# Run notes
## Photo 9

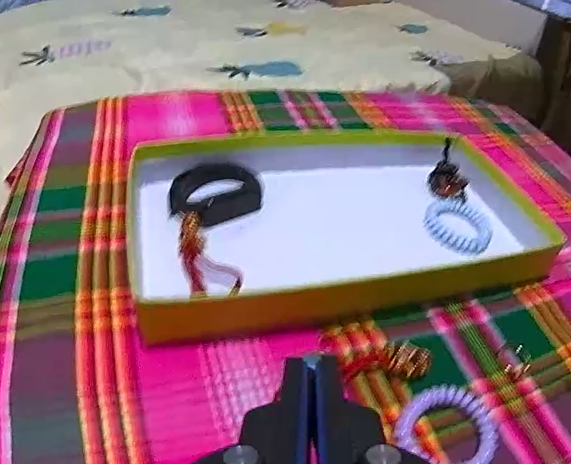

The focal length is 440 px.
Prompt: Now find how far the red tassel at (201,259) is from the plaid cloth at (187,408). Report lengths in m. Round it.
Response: about 0.10 metres

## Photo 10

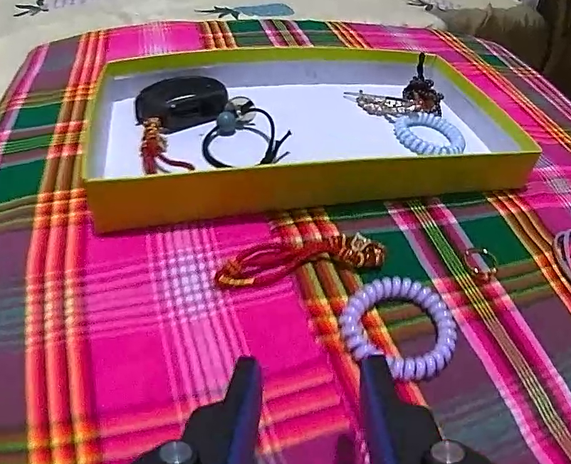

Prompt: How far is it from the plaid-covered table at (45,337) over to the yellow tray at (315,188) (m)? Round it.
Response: about 0.15 metres

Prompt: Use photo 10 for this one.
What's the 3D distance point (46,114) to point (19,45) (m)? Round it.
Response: about 0.43 metres

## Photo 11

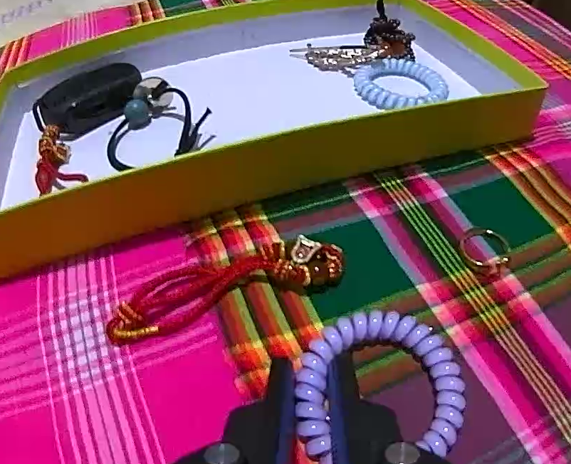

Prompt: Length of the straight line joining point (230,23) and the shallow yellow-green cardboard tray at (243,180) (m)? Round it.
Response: about 0.15 metres

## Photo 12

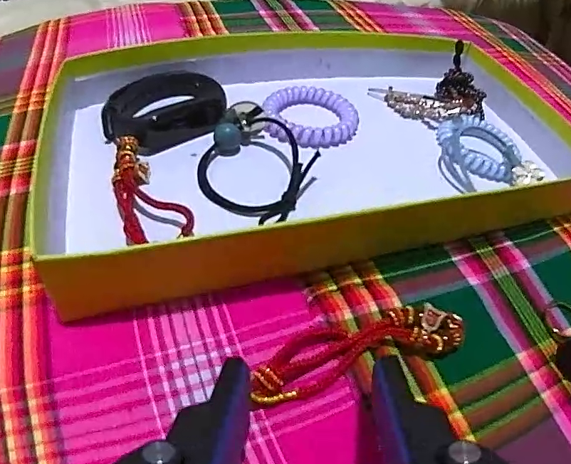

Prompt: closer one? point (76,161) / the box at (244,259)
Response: the box at (244,259)

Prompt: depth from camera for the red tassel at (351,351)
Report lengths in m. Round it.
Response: about 0.14 metres

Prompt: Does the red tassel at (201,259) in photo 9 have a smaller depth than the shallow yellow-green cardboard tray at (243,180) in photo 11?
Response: nope

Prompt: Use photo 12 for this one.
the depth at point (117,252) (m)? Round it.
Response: about 0.12 metres

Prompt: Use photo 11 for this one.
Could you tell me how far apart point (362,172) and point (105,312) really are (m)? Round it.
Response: about 0.12 metres

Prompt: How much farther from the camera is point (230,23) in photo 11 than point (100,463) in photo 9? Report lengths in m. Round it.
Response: 0.10 metres

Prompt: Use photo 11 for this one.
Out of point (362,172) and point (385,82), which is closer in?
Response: point (362,172)

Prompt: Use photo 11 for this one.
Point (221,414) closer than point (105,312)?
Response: yep

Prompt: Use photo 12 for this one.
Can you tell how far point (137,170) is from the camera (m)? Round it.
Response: about 0.18 metres

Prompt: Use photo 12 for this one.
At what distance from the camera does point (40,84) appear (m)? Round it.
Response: about 0.25 metres

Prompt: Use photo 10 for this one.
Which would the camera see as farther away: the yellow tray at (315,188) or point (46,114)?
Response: point (46,114)

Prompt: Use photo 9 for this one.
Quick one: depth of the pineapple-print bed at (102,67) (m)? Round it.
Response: about 0.70 metres

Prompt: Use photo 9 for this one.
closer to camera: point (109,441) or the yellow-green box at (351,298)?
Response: point (109,441)

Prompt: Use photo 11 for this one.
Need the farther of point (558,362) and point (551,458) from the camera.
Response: point (558,362)

